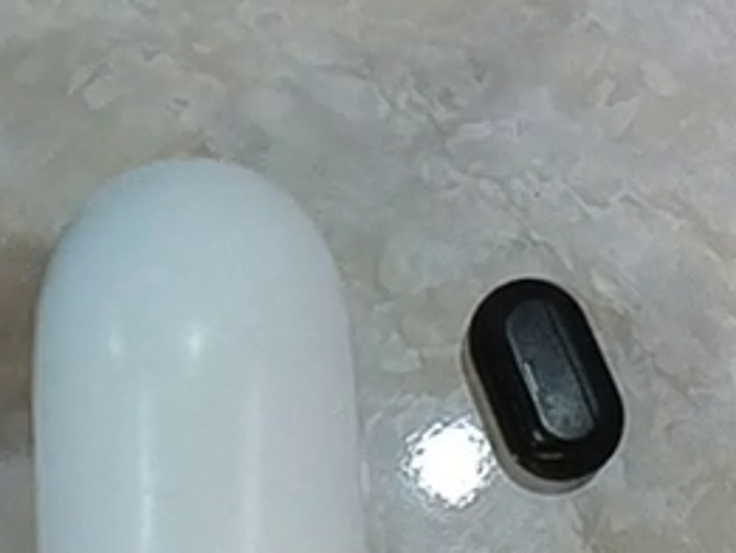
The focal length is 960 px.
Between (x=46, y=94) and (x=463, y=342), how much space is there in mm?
186

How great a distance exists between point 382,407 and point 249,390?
0.838ft

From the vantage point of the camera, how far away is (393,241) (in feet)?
1.100

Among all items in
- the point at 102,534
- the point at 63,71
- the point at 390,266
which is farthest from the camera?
the point at 63,71

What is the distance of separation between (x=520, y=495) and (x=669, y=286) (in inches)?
3.54

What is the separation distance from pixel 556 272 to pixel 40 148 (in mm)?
195

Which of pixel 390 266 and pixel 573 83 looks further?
pixel 573 83

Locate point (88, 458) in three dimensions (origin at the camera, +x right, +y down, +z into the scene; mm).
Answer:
(-18, 12, 60)

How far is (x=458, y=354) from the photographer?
0.321 meters

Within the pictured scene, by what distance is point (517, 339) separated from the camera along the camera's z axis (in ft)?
0.991

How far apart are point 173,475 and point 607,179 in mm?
306

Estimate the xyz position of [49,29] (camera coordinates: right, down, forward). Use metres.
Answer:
(-0.129, -0.100, 0.368)

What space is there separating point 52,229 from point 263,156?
8.2 centimetres

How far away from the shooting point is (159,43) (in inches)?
14.37

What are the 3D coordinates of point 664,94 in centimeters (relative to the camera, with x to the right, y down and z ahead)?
(11.6, -6.7, 35.8)

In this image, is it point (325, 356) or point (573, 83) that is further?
point (573, 83)

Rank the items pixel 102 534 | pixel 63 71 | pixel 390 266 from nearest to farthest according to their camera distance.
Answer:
pixel 102 534
pixel 390 266
pixel 63 71

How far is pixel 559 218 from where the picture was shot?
339mm

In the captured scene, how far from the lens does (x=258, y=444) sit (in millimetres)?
61

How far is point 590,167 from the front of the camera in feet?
1.136

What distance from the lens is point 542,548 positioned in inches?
11.71

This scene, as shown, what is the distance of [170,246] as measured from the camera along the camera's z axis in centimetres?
6.3

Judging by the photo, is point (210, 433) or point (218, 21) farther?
point (218, 21)
